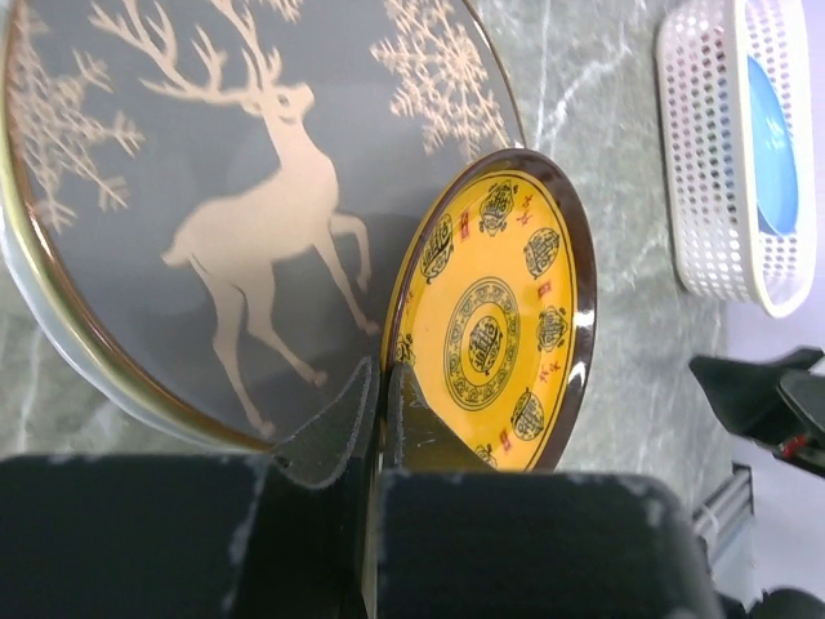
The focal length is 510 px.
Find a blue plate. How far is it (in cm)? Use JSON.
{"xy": [777, 192], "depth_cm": 57.6}
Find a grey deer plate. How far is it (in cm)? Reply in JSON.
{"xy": [227, 167], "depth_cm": 16.6}
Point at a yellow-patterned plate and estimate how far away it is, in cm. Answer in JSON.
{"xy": [491, 319], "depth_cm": 21.8}
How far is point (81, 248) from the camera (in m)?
0.13
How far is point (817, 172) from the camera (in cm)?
61.7
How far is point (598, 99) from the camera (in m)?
0.45
